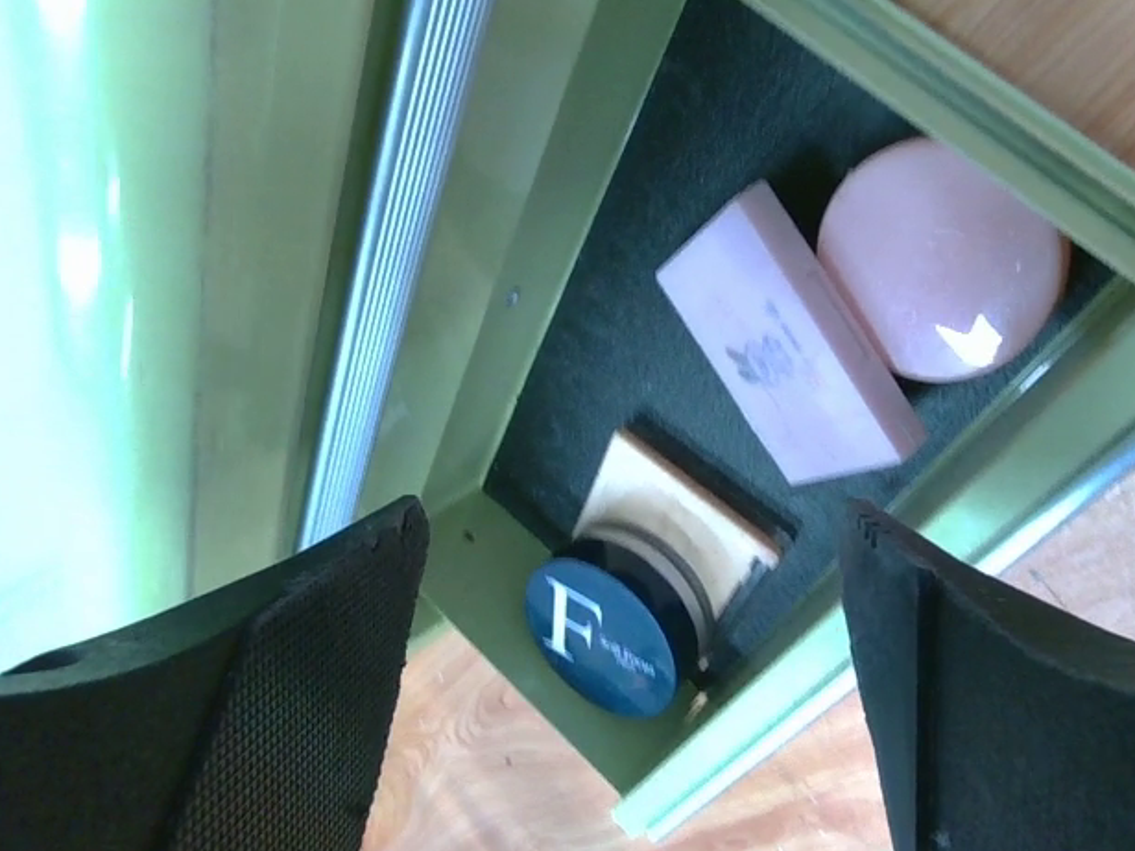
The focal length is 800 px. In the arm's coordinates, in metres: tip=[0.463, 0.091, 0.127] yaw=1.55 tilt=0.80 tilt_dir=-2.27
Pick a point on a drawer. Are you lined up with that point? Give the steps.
Drawer: at (600, 161)
Going straight down, the gripper lands at: (818, 411)
Error right in the image ~ -0.078 m
Error up in the image ~ 0.054 m
Image right, in the arm's axes = (cos(yaw), sin(yaw)) = (cos(1.55), sin(1.55)) = (0.021, 1.000)
Image up, in the arm's axes = (-sin(yaw), cos(yaw)) = (-1.000, 0.021)
Move = error right * image right + error up * image up = -0.078 * (0.021, 1.000) + 0.054 * (-1.000, 0.021) = (-0.056, -0.077) m
New position = tip + move = (0.463, 0.091) + (-0.056, -0.077) = (0.407, 0.014) m
Distance to move = sqrt((-0.056)**2 + (-0.077)**2) = 0.095 m
Lined up (within 0.02 m)? 0.095 >= 0.02, so no
